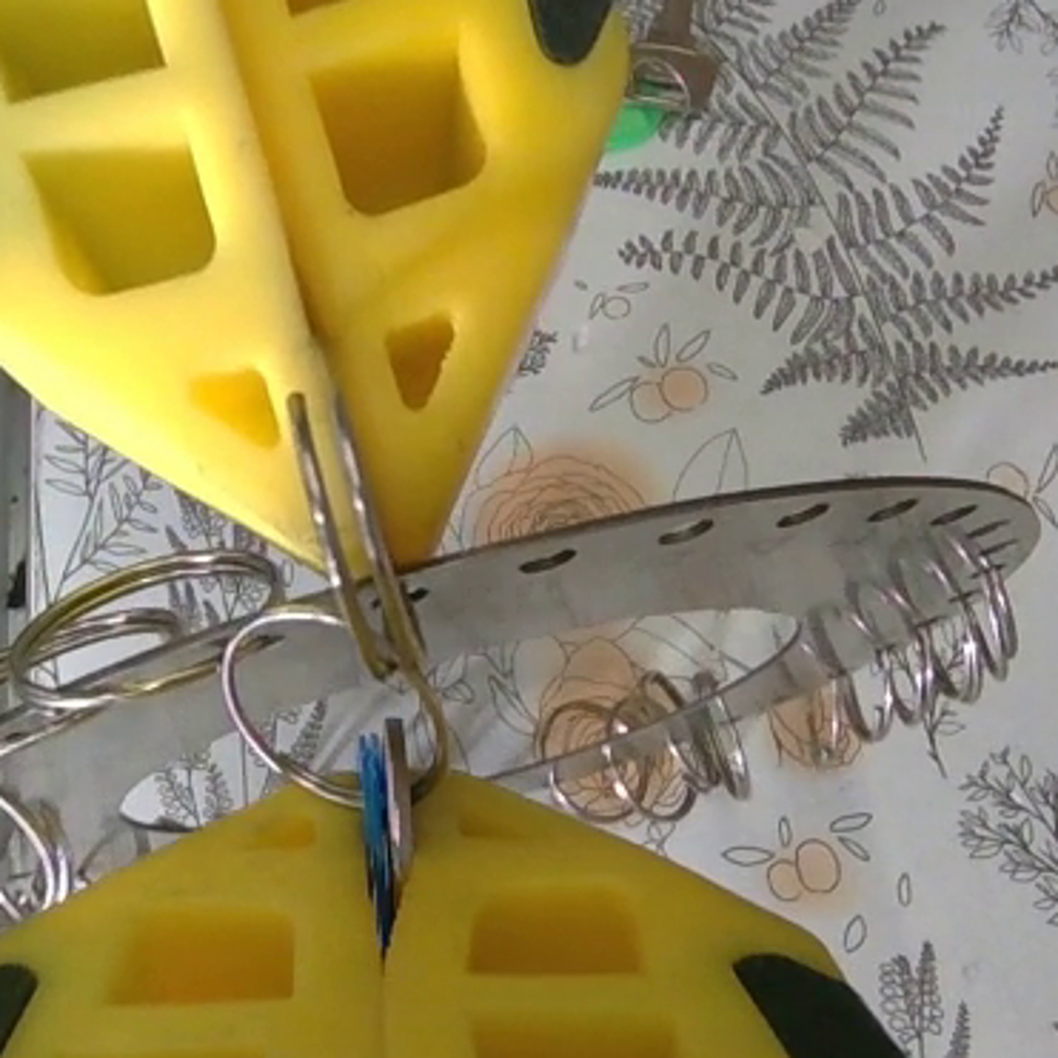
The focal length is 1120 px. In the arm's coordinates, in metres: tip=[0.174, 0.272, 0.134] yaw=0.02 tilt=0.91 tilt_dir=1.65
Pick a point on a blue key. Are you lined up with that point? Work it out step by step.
Blue key: at (380, 788)
Where the gripper would land if lowered straight down: (435, 906)
Gap right in the image: about 0.001 m
Gap up in the image: about 0.001 m
Image right, in the arm's axes = (cos(yaw), sin(yaw)) = (cos(0.02), sin(0.02)) = (1.000, 0.020)
Image up, in the arm's axes = (-sin(yaw), cos(yaw)) = (-0.020, 1.000)
Move = gap right * image right + gap up * image up = 0.001 * (1.000, 0.020) + 0.001 * (-0.020, 1.000) = (0.001, 0.001) m
New position = tip + move = (0.174, 0.272) + (0.001, 0.001) = (0.175, 0.273) m
Distance to move = sqrt(0.001^2 + 0.001^2) = 0.001 m
Lined up (within 0.02 m)? 0.001 < 0.02, so yes
